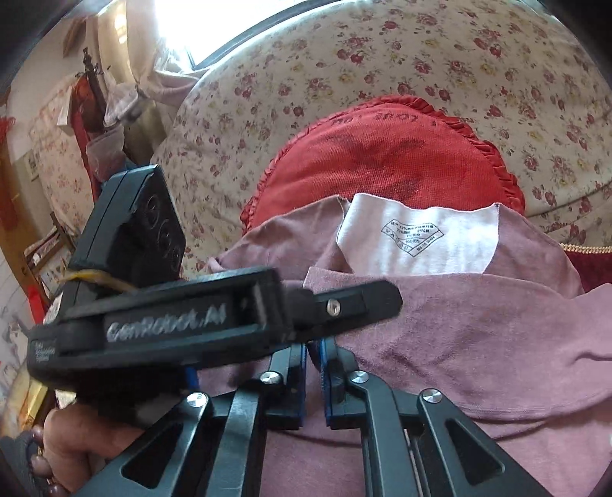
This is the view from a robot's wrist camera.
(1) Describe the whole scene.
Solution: A hand-held black gripper is held over a mauve garment that is partly folded. Behind the garment are a red cushion and a large expanse of cream fabric with a floral print. Bright light comes through a window at the top, and various items hang or sit along the left side of the room.
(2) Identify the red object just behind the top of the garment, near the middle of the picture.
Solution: It is a round-topped red cushion with a ruffled edge.
(3) Is the point at [166, 229] more remote from the camera than the point at [384, 132]?
Solution: No.
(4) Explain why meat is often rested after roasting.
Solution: So it keeps more of its juices.
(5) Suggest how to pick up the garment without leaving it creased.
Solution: Lift it gently by both shoulders.
(6) Depth difference? the red frilled cushion at pixel [386, 153] vs. the point at [503, 247]. Reply in plain English.
Solution: The red frilled cushion at pixel [386, 153] sits deeper in the scene than the point at [503, 247], by 2.7 inches.
